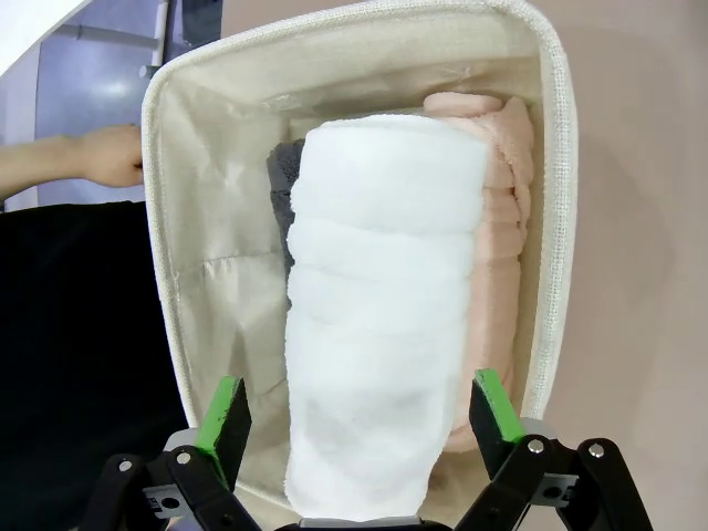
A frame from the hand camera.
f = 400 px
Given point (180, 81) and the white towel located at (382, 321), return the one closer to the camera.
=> the white towel located at (382, 321)
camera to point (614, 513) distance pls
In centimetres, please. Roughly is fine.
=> 6 centimetres
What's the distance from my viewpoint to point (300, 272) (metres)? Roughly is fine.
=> 0.15 metres
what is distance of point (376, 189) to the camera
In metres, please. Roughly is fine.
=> 0.13 metres
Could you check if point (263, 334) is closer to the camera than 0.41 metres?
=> yes
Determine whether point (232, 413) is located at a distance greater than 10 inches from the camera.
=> no
